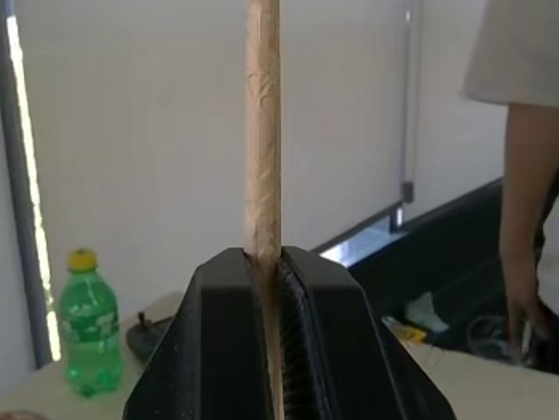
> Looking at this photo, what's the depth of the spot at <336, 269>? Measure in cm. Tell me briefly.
The z-distance from the camera to the spot at <336, 269> is 8.7 cm.
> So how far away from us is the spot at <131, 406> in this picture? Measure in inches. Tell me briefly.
The spot at <131, 406> sits 2.6 in from the camera.
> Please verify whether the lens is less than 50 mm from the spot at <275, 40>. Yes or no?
no
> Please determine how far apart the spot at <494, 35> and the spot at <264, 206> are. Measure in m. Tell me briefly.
As the crow flies, the spot at <494, 35> to the spot at <264, 206> is 0.846 m.
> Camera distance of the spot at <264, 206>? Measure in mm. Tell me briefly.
The range from the camera to the spot at <264, 206> is 99 mm.
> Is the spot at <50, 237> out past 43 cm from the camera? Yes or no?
yes
